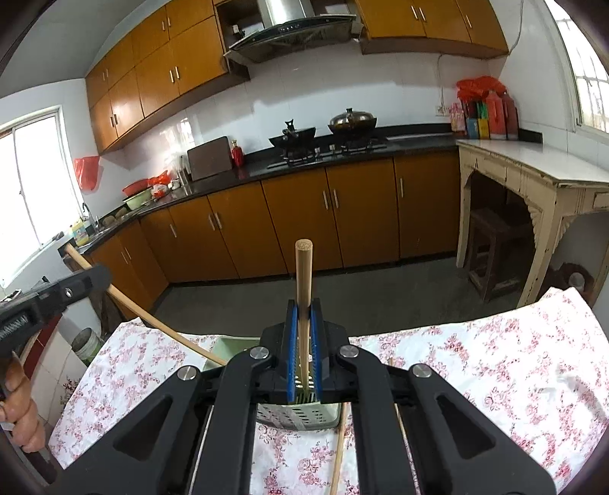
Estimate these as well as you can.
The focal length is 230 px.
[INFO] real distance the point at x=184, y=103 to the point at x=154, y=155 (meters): 0.72
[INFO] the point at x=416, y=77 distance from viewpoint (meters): 1.28
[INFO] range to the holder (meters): 0.23
